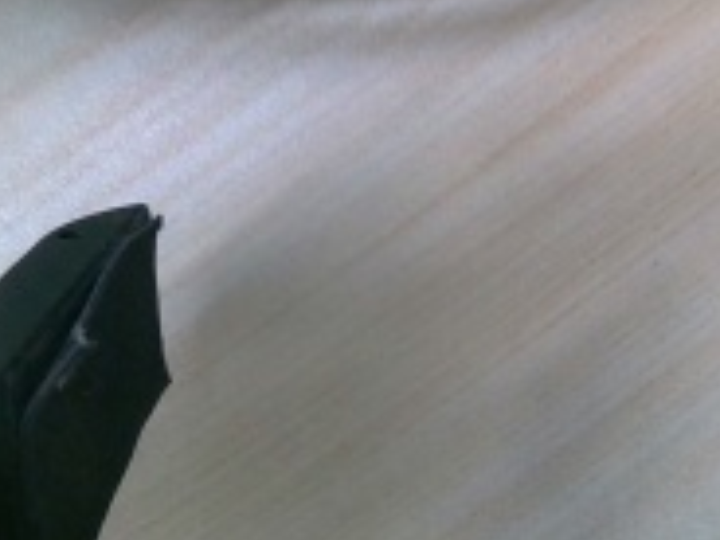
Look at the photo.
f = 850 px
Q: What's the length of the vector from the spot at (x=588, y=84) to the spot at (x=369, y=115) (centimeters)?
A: 4 cm.
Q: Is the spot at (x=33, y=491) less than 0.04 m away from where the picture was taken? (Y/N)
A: N.
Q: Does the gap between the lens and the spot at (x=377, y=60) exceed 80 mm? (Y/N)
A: Y.
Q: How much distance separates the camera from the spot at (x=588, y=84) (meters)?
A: 0.14 m.
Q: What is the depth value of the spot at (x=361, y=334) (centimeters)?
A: 14 cm.
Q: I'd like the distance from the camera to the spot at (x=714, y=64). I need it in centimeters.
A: 14 cm.
